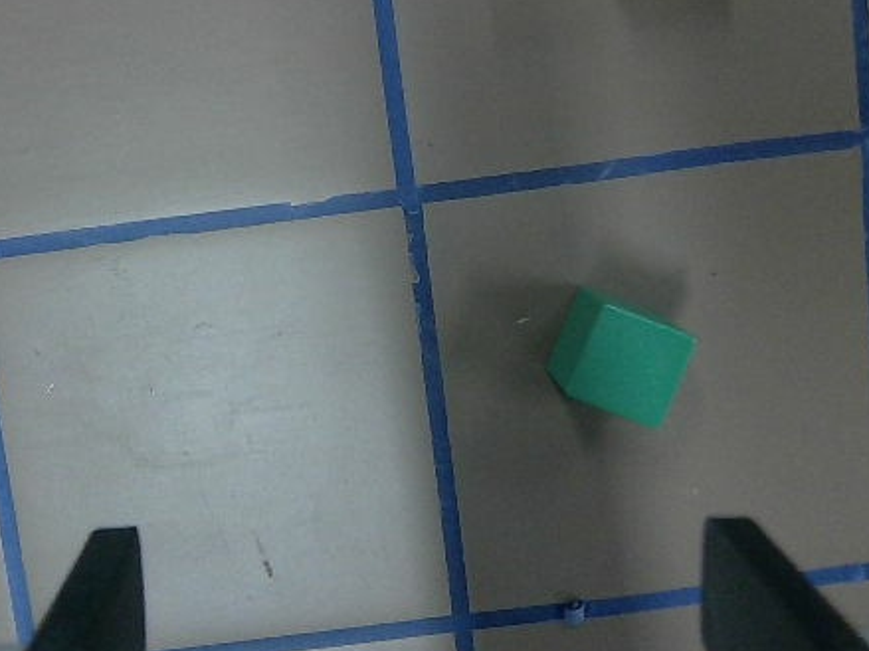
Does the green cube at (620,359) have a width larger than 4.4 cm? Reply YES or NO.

YES.

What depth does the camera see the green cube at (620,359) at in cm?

Approx. 44.9 cm.

